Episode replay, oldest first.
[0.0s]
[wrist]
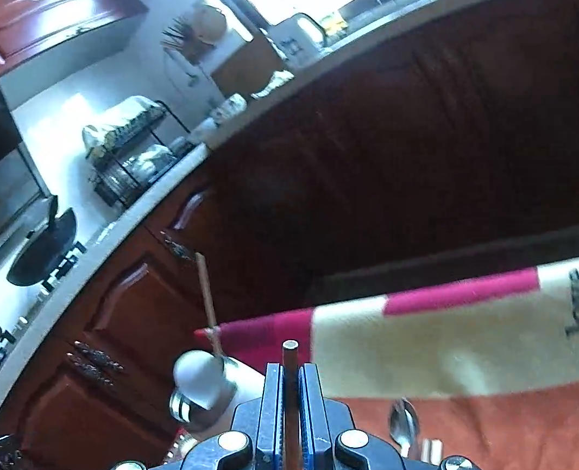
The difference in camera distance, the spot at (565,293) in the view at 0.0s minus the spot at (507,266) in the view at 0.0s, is -673 millimetres.
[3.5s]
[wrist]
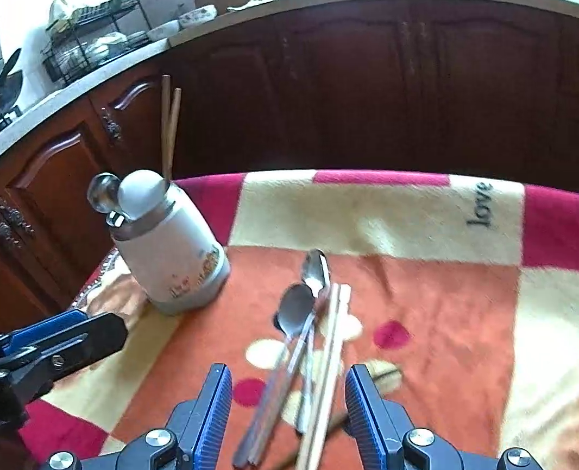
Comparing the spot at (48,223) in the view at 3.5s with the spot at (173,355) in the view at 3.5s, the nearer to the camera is the spot at (173,355) in the view at 3.5s.
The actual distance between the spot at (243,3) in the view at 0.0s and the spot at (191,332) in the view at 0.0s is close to 1486 millimetres.
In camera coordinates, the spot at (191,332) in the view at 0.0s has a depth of 940 millimetres.
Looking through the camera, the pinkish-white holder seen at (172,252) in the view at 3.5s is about 316 millimetres away.
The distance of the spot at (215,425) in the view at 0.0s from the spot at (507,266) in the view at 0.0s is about 973 millimetres.
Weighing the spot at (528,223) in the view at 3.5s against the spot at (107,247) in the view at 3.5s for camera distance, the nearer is the spot at (528,223) in the view at 3.5s.
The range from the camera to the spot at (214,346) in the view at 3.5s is 315 millimetres.
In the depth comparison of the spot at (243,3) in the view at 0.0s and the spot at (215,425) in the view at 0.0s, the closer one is the spot at (215,425) in the view at 0.0s.
